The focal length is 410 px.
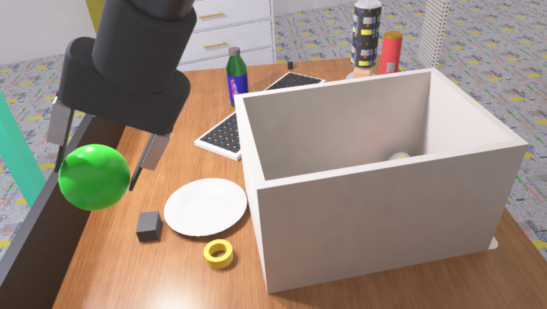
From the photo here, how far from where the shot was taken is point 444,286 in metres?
0.641

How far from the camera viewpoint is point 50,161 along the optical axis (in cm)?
237.7

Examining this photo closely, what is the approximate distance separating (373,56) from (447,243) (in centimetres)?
40.8

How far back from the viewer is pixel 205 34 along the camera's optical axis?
85.22 inches

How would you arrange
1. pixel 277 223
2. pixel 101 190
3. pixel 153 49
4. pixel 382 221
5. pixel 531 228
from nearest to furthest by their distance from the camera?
1. pixel 153 49
2. pixel 101 190
3. pixel 277 223
4. pixel 382 221
5. pixel 531 228

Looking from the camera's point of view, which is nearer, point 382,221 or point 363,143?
point 382,221

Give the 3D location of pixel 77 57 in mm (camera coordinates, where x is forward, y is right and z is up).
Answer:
(311, -149, 74)

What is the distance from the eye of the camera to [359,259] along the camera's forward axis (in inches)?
25.25

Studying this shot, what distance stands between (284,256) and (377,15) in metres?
0.509

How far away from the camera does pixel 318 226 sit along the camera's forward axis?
0.579 metres

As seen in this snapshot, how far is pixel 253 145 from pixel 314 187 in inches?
4.58

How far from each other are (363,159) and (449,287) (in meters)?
0.303

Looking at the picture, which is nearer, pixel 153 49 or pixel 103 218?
pixel 153 49

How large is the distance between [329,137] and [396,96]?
147 mm

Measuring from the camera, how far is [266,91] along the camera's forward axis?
28.66 inches

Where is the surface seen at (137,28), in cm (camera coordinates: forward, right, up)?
(27.2, -9.1, 8.4)

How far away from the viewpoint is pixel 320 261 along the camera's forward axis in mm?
625

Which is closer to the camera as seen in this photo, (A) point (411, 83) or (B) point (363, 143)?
(A) point (411, 83)

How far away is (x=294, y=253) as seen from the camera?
0.603 meters

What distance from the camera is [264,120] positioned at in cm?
75.1

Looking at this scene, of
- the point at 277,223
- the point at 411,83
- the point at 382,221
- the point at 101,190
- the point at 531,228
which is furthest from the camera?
the point at 531,228

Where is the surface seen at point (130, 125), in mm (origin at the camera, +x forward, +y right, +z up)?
(356, -124, 25)

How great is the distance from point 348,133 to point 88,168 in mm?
521
